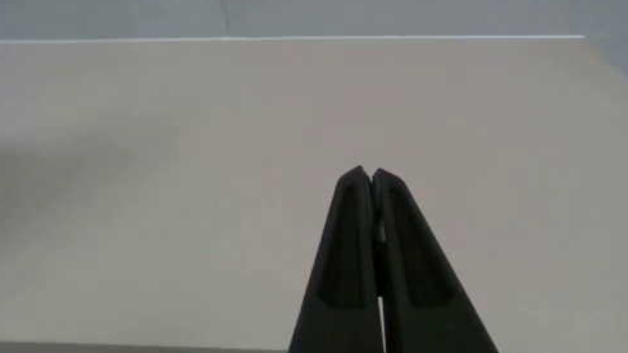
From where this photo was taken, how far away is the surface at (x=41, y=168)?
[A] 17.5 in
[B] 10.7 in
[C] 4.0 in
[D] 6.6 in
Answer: [A]
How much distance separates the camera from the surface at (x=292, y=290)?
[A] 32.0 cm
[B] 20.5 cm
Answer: [A]
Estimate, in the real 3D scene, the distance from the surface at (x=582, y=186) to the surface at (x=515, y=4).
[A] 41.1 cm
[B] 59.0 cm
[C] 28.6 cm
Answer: [A]
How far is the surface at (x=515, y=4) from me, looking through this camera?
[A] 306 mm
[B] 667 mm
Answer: [B]
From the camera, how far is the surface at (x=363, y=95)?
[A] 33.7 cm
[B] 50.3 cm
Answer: [B]
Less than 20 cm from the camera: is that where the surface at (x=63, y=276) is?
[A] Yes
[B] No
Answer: [B]
